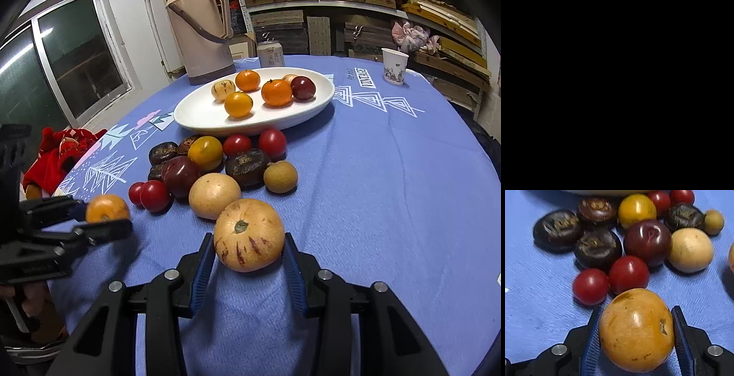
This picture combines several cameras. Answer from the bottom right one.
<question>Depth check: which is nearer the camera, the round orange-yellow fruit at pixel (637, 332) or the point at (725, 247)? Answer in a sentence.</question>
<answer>The round orange-yellow fruit at pixel (637, 332) is in front.</answer>
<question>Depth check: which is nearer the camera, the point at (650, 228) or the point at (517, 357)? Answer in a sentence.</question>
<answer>The point at (517, 357) is in front.</answer>
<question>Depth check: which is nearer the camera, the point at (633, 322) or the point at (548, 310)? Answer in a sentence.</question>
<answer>The point at (633, 322) is in front.</answer>
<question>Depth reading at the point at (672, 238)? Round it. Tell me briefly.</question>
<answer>17 cm.</answer>
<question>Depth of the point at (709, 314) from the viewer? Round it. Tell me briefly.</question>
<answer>About 16 cm.</answer>
